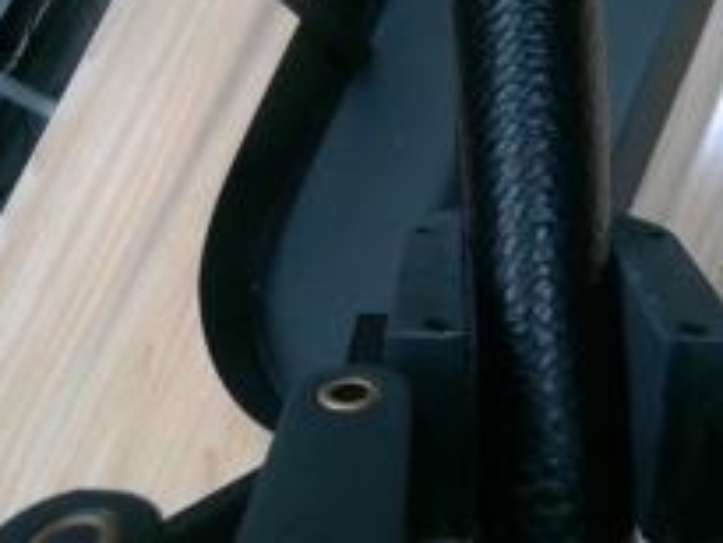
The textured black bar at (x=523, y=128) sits 0.096 metres from the camera.
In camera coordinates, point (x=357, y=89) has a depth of 0.326 metres.
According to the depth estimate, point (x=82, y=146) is 0.435 metres from the camera.
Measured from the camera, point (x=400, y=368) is 0.079 metres away.
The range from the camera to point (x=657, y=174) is 0.236 metres.
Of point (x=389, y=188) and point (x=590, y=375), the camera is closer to point (x=590, y=375).
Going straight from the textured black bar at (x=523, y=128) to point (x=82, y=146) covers 0.383 metres.
